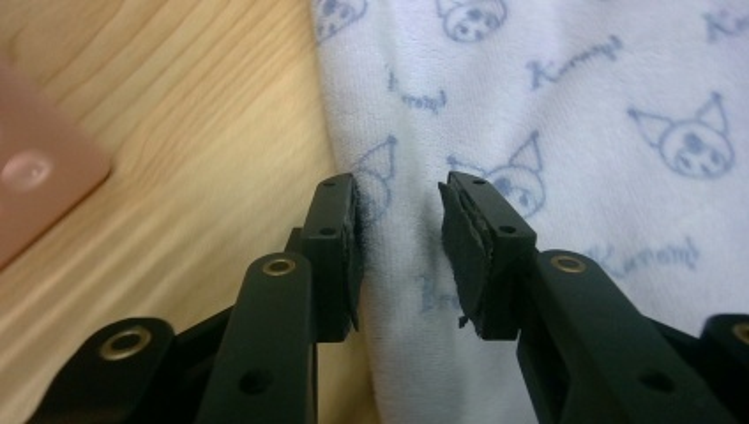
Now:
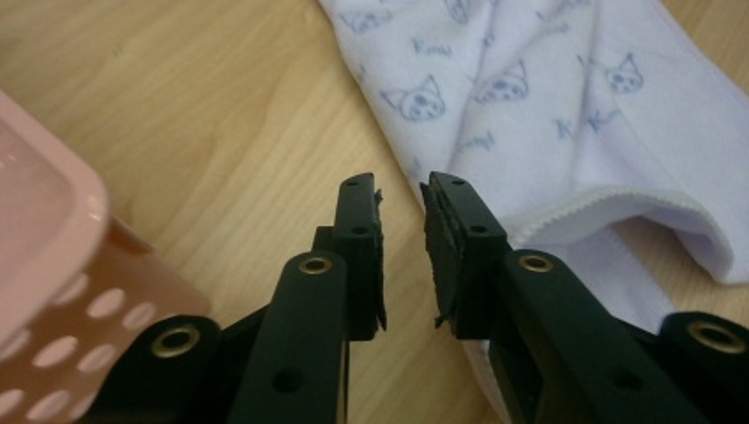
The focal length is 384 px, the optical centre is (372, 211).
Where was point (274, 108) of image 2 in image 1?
out of view
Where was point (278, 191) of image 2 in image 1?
[216, 37]
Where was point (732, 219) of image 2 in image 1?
out of view
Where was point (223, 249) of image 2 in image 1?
[138, 102]
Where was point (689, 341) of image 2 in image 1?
on the gripper
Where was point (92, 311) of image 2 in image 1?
out of view
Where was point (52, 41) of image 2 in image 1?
out of view
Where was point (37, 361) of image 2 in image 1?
out of view
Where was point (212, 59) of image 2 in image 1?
out of view
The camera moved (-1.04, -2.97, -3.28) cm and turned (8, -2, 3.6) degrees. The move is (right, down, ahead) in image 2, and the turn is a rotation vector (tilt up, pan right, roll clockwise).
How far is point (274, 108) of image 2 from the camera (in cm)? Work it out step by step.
In image 1: out of view, so can't triangulate
Estimated depth ≈ 20.2 cm
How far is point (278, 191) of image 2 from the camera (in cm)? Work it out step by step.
In image 1: (216, 37)
Lens distortion: small
With the camera's turn undone = (216, 37) rotated by (-8, 2, -3.6) degrees = (230, 109)
Disparity in y = 109 - 191 = -82 px
Pixels from centre = 109 - 211 = -102 px
Depth = (focal length * move down - pixels from centre * move ahead) / disparity = (384 * (-2.97) - (-102) * (-3.28)) / (-82) = (-1140.48 - 334.56) / (-82) = -1475.04 / (-82) = 18.0 cm
